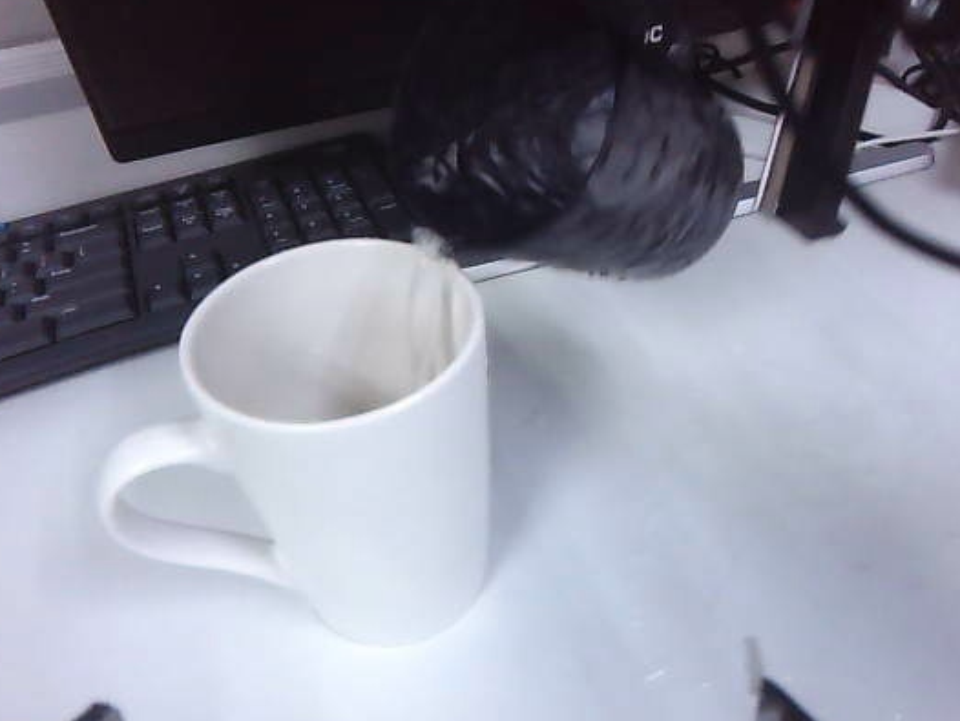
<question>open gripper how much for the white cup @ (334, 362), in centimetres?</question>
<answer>10.0 centimetres</answer>
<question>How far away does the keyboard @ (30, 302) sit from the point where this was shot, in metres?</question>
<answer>0.410 metres</answer>
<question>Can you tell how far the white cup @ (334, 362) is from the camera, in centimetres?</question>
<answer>28.1 centimetres</answer>
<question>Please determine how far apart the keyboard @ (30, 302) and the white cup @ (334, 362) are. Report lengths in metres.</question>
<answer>0.221 metres</answer>
